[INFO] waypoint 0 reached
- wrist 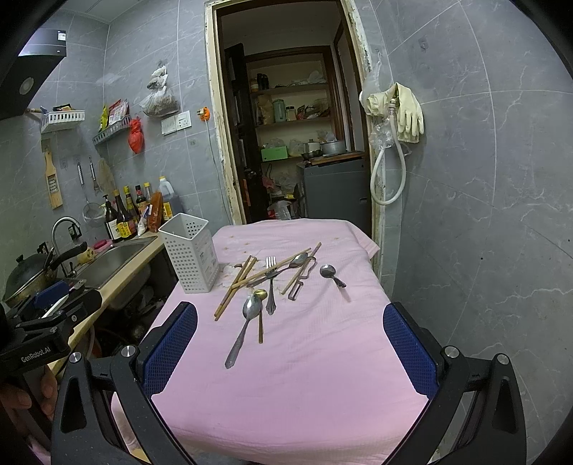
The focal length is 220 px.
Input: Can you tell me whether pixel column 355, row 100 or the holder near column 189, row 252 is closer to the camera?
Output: holder near column 189, row 252
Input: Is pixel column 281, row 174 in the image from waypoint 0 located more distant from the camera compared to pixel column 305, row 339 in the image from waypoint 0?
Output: Yes
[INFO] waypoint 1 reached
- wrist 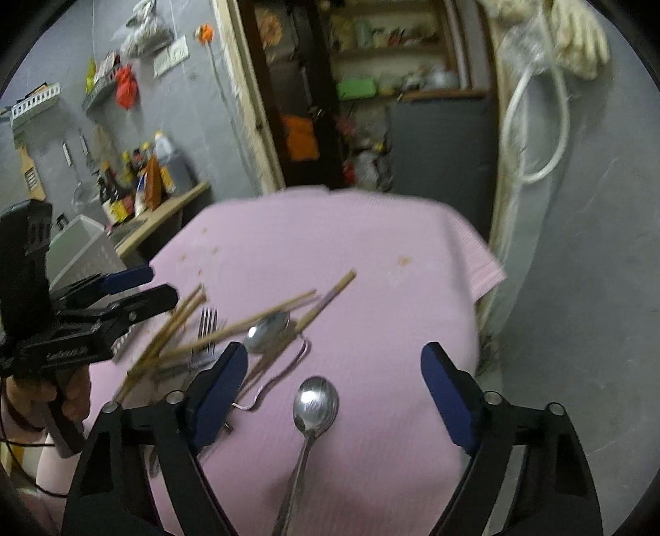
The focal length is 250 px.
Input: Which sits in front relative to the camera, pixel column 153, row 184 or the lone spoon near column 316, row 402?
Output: lone spoon near column 316, row 402
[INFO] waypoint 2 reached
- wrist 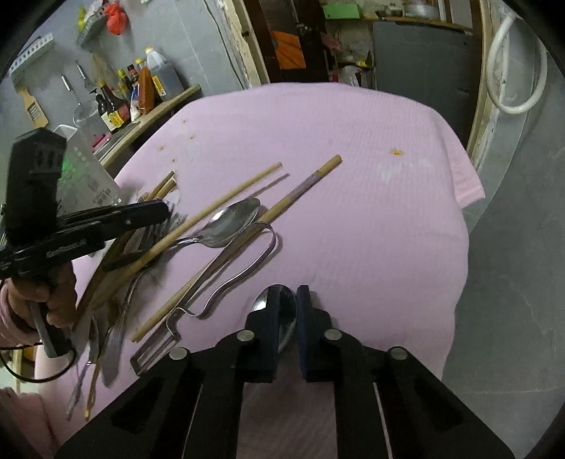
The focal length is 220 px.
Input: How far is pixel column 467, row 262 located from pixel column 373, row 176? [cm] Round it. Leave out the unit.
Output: 10
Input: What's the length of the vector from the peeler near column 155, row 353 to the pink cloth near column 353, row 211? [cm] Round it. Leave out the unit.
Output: 18
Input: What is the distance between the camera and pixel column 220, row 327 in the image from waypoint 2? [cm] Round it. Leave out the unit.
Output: 13
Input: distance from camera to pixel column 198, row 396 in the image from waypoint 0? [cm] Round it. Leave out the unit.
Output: 24
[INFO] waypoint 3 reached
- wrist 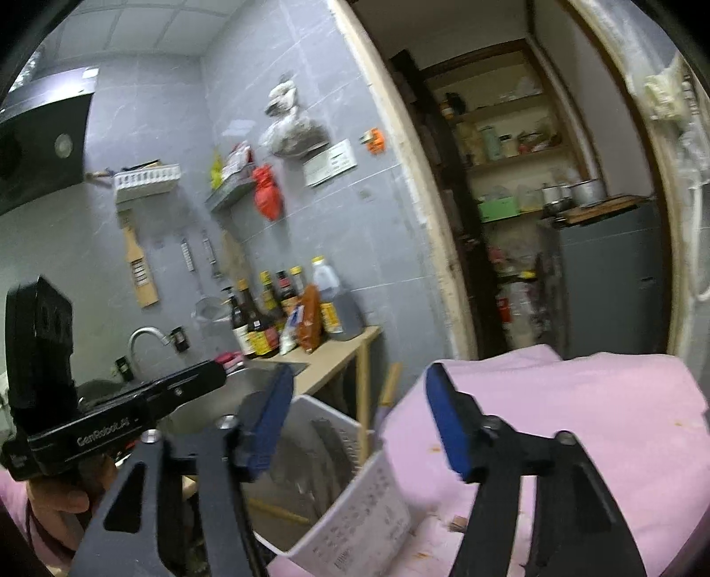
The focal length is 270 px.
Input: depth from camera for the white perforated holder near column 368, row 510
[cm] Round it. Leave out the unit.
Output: 15
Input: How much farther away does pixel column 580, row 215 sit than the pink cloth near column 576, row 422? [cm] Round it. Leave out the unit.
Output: 48
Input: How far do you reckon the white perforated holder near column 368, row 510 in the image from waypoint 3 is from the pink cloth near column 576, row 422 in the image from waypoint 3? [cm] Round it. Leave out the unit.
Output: 27
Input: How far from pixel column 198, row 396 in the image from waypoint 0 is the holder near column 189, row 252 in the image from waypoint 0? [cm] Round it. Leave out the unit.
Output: 29
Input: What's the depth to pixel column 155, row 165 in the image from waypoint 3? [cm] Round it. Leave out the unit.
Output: 73
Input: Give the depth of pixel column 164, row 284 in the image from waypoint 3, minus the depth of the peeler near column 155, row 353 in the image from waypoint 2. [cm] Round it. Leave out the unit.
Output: 65
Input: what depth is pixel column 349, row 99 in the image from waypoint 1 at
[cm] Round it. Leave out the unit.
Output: 155
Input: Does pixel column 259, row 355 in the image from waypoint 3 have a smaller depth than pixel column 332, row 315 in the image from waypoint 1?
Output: No
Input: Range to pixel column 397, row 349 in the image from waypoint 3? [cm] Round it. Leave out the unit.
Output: 82
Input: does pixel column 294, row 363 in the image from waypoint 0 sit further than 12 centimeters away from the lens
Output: Yes
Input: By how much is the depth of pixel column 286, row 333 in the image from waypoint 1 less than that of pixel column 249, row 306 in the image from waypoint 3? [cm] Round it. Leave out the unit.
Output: 63
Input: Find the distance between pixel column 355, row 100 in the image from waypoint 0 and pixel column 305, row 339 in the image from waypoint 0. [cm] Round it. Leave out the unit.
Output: 185
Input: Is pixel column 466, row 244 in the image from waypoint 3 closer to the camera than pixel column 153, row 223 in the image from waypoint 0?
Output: No
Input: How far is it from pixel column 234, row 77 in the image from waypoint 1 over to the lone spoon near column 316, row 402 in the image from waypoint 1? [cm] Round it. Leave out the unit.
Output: 79
